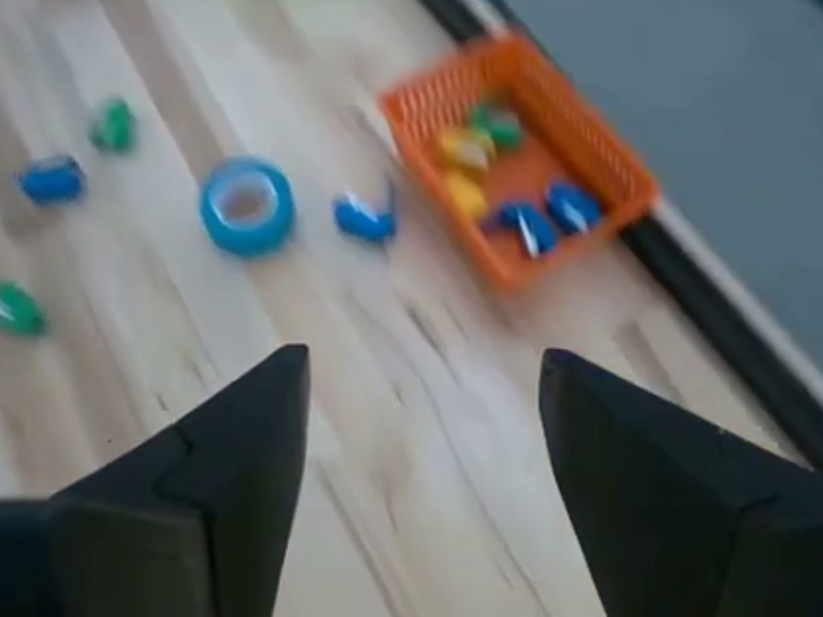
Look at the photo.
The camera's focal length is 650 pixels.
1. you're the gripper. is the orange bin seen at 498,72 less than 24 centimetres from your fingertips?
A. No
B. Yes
A
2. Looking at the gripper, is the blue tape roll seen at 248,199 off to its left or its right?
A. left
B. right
A
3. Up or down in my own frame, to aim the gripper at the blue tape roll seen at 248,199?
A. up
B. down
B
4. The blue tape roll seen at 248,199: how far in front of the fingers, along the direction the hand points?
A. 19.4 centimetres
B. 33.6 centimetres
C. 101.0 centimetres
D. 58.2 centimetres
B
